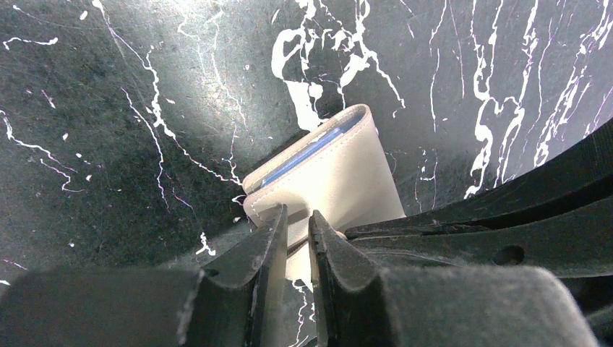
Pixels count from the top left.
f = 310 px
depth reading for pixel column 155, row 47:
4.3 inches.
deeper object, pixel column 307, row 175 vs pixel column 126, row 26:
Pixel column 307, row 175.
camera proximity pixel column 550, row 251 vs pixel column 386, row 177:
Pixel column 550, row 251.
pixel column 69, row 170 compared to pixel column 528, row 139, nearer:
Pixel column 69, row 170.
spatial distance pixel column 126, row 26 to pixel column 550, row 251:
5.9 inches.
